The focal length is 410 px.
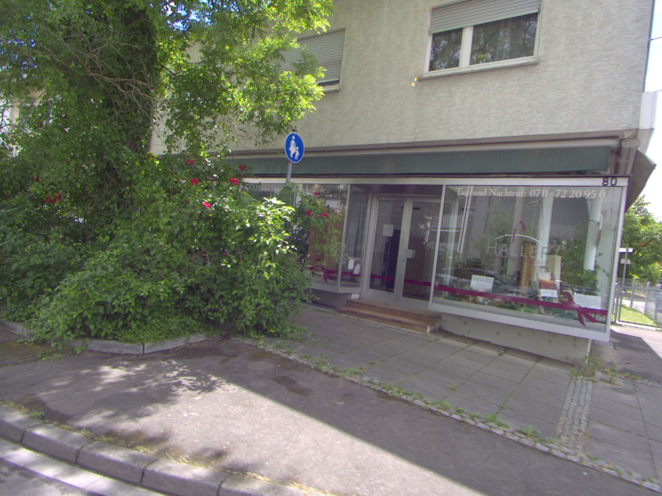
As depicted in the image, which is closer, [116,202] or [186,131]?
[116,202]

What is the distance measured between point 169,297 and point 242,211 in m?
1.35

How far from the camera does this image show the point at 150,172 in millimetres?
6217

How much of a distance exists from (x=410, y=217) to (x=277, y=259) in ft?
13.2

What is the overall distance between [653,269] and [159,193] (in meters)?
43.3

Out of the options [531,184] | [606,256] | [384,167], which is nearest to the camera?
[531,184]

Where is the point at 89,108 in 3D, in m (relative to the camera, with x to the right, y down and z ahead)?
(-3.13, -1.74, 5.45)

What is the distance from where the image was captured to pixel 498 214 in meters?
12.1

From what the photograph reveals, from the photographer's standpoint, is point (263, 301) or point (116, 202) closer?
point (263, 301)

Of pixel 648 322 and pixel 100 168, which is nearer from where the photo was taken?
pixel 100 168

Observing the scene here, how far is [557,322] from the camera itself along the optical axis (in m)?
6.08

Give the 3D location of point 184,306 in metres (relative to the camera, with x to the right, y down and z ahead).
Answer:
(-1.87, 0.73, 5.27)

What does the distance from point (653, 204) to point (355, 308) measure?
37.3 m

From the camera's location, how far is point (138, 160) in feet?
19.3

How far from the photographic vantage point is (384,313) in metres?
8.07

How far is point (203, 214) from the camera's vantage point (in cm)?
527

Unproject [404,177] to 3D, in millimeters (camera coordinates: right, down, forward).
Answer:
(1383, -1276, 7686)

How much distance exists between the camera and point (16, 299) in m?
5.24

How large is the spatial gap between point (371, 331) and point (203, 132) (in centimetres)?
410

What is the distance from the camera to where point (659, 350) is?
8945 mm

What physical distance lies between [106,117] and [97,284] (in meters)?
2.38

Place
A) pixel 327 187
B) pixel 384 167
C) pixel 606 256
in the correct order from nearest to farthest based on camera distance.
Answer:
pixel 384 167
pixel 327 187
pixel 606 256

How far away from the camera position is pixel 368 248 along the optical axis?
9.18m
